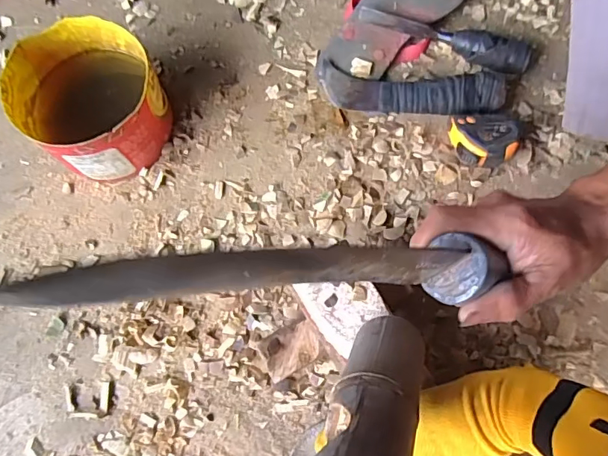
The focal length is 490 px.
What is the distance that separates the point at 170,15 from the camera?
2.083ft

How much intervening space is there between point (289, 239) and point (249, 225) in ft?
0.158

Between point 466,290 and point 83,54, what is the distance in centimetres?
51.3

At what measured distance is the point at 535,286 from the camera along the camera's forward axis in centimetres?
27.9

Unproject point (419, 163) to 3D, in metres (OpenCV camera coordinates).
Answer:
(0.132, -0.073, 0.562)

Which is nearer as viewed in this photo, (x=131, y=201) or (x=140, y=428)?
(x=140, y=428)

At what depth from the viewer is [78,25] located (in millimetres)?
534

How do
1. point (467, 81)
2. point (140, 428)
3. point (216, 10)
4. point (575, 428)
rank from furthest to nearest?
point (216, 10) > point (467, 81) > point (140, 428) > point (575, 428)

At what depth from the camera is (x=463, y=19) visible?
0.611 m

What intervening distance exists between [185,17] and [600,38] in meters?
0.466

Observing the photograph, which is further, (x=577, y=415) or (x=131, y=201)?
(x=131, y=201)

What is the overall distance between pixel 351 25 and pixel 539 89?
0.234 meters

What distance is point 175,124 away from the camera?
589mm

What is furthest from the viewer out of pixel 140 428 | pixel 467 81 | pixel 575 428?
pixel 467 81

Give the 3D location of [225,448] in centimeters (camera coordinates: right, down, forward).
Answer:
(-8.0, 22.4, 49.1)

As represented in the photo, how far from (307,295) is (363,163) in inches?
7.61

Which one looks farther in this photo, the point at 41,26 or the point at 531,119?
the point at 41,26

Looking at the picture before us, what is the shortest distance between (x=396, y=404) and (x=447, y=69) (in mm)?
431

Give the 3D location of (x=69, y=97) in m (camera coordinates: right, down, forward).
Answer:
(-0.275, -0.153, 0.584)

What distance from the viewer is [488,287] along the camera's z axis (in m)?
0.276

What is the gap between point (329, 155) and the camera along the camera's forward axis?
1.885 feet

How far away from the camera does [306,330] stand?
0.487m

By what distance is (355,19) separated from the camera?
59.6cm
